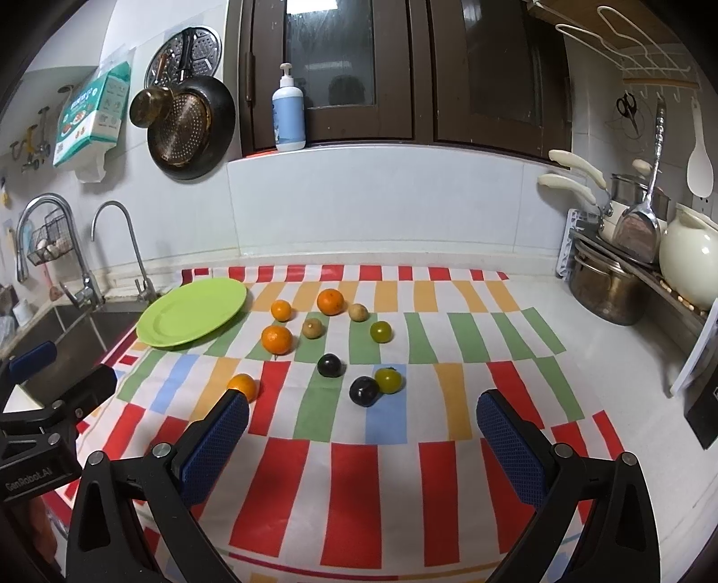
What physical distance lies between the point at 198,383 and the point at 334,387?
175 mm

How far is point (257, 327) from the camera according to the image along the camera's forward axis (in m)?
0.40

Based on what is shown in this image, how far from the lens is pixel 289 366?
32.3 cm

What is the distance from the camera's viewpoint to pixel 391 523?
16.5 centimetres

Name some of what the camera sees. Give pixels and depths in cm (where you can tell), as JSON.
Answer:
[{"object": "scattered fruits", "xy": [328, 365], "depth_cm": 30.0}, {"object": "green plate", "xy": [189, 314], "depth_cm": 42.3}, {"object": "striped cloth", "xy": [359, 485], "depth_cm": 19.6}, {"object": "white jug", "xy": [687, 256]}]

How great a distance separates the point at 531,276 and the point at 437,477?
0.49 meters

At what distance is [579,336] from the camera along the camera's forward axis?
1.139 feet

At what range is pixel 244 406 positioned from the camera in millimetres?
101

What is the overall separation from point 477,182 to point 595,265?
0.920ft

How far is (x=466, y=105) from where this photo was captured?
0.43 metres

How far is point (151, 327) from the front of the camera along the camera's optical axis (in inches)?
14.70

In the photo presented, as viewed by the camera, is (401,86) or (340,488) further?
(401,86)

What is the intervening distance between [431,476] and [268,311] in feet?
1.14

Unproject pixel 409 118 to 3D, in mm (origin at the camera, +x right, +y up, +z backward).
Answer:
(93, 384, -456)

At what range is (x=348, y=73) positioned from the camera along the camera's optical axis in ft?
1.35

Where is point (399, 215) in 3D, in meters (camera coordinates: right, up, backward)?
(0.068, 0.178, -0.504)

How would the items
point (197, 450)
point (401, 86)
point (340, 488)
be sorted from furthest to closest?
point (401, 86)
point (340, 488)
point (197, 450)

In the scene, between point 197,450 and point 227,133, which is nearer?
point 197,450
